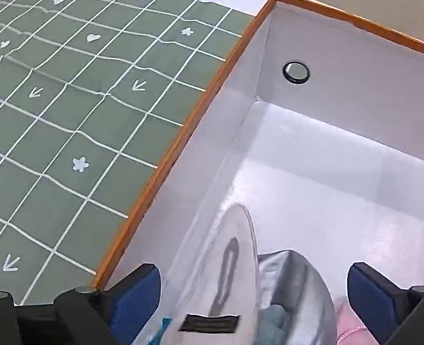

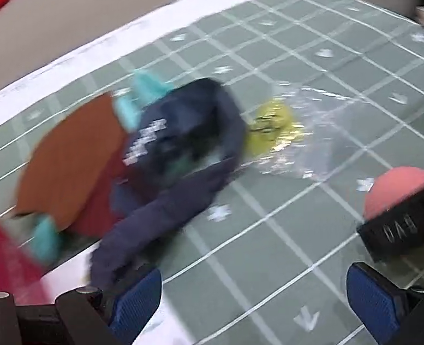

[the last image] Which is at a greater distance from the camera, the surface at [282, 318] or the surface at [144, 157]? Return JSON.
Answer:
{"value": "surface at [144, 157]"}
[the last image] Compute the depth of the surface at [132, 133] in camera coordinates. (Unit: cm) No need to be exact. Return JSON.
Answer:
{"value_cm": 28}
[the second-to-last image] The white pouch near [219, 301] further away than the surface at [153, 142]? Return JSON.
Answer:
{"value": false}
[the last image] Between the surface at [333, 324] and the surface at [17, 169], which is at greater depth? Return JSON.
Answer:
{"value": "surface at [17, 169]"}
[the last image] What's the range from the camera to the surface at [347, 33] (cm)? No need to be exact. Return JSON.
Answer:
{"value_cm": 40}
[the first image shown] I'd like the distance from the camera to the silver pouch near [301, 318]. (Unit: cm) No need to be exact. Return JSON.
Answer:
{"value_cm": 21}
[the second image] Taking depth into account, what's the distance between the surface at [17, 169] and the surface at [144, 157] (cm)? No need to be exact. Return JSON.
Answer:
{"value_cm": 17}
